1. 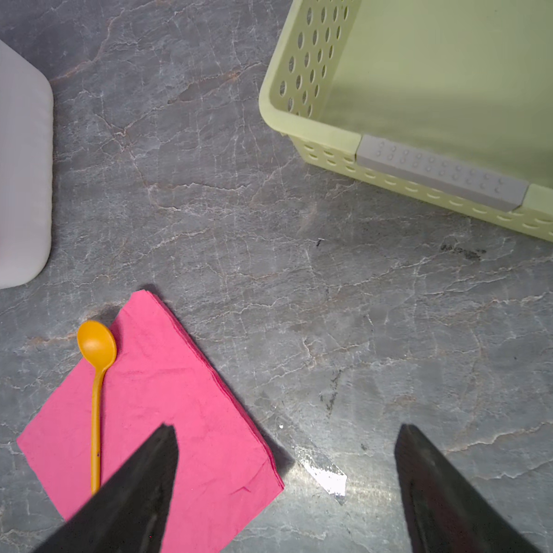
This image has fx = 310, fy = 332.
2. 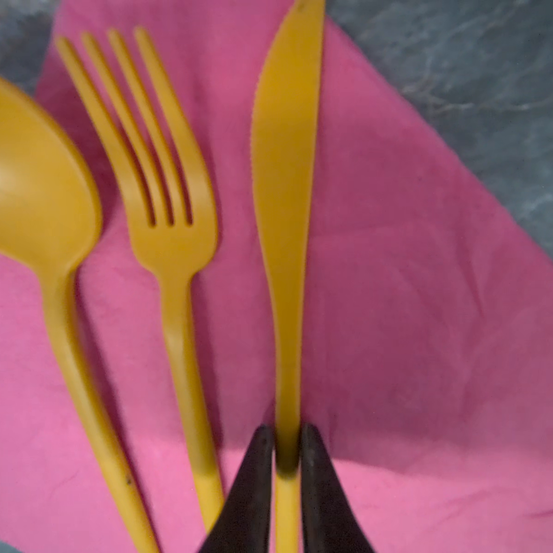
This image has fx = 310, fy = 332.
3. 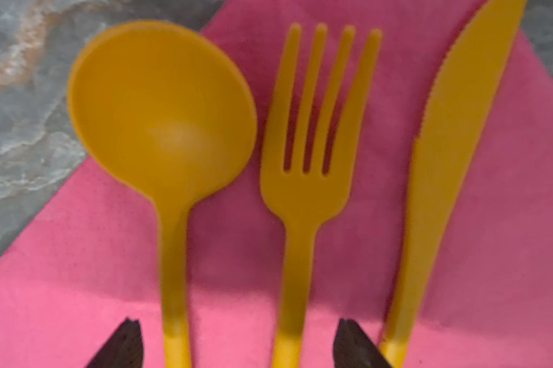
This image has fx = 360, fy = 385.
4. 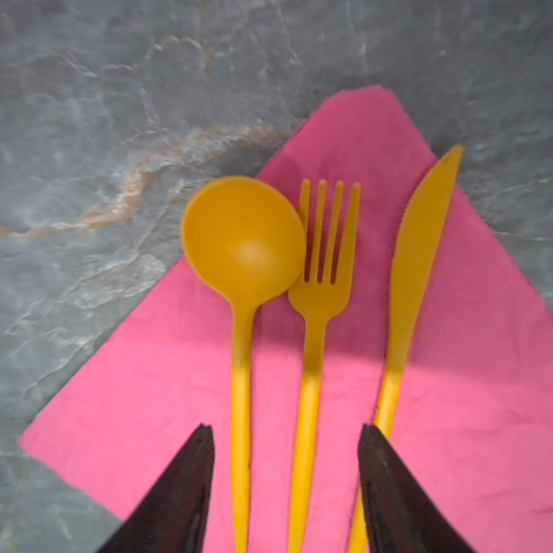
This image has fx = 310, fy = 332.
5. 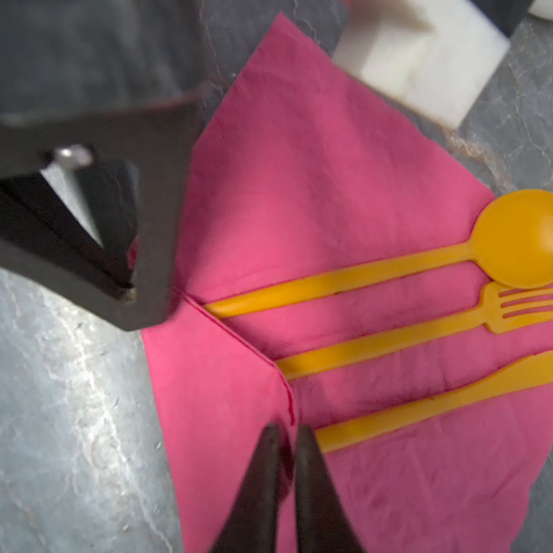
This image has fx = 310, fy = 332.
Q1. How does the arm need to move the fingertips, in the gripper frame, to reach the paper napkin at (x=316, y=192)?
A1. right by 14 mm, up by 55 mm, forward by 65 mm

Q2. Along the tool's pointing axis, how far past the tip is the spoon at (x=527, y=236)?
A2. 58 mm

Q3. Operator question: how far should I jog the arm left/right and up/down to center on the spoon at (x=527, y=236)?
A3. right by 103 mm, up by 40 mm

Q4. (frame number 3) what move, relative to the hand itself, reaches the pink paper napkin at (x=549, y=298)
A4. right by 85 mm, up by 7 mm, forward by 5 mm

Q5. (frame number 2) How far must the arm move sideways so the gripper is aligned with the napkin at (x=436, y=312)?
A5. right by 40 mm

